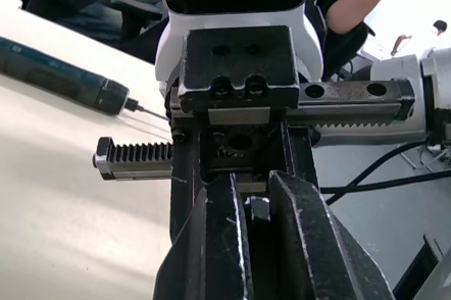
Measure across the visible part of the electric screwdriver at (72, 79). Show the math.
Real span ≈ 3.5 cm
Edges: (66, 96), (77, 67)
Span in the image = sqrt((77 - 66)^2 + (96 - 67)^2) = 31 px
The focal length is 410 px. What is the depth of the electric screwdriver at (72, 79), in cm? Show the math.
Distance from the camera = focal length * real span / span in the image = 410 * 3.5 / 31 = 46.3 cm
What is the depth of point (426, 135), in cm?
28.0
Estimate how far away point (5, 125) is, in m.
0.38
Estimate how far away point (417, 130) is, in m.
0.28
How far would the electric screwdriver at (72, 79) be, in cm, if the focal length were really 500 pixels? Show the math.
Distance from the camera = focal length * real span / span in the image = 500 * 3.5 / 31 = 56.5 cm
